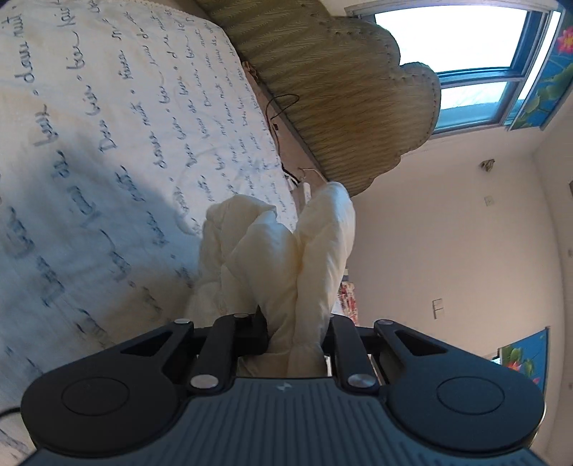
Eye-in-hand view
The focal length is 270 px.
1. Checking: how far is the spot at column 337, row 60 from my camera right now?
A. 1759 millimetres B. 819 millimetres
B
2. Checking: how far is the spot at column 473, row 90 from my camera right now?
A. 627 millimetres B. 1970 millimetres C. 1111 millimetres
C
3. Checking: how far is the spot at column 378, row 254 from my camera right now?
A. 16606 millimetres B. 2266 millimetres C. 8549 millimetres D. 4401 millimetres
B
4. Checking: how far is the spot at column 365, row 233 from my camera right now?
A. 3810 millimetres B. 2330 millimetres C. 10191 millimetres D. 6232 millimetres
B
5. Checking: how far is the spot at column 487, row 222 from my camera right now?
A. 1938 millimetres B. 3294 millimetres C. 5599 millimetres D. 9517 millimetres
A
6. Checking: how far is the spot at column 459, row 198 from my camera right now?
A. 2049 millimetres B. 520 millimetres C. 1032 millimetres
A
